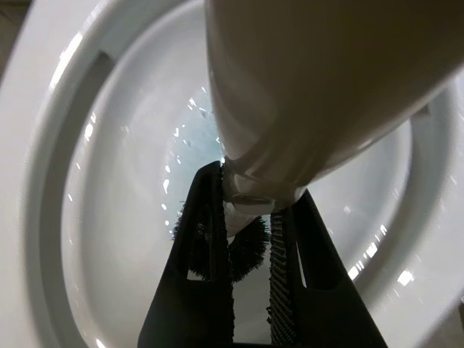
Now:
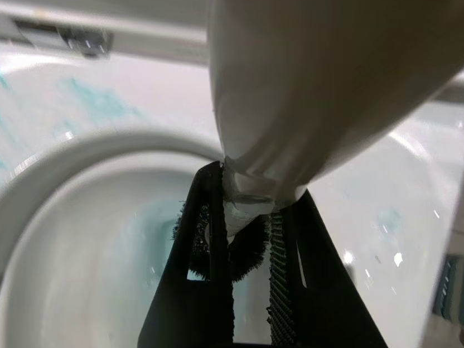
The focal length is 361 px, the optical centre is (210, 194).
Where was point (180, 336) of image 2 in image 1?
on the gripper
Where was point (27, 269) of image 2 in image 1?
[135, 69]
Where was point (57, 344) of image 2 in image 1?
[134, 157]
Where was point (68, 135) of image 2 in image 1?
out of view
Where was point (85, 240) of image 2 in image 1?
[192, 66]
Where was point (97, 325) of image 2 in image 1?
[174, 153]
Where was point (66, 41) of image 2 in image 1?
out of view
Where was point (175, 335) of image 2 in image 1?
on the gripper
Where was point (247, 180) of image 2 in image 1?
on the gripper
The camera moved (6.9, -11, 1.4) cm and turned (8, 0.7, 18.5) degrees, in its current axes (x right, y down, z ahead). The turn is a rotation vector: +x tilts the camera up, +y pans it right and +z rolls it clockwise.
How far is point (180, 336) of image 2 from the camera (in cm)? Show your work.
Match in image 1: it moves with the camera, so can't triangulate
Depth by eye ≈ 7.5 cm
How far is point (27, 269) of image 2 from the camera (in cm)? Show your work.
Match in image 1: (135, 69)
Lens distortion: small
Corrected for the turn = (135, 69) rotated by (-8, -0.7, -18.5) degrees = (106, 152)
Disparity in y = 152 - 269 = -117 px
Pixels from centre = 152 - 194 = -42 px
Depth = (focal length · move down - pixels from centre · move ahead) / disparity = (361 · (-11) - (-42) · 1.4) / (-117) = (-3971 - (-58.8)) / (-117) = -3912.2 / (-117) = 33.4 cm
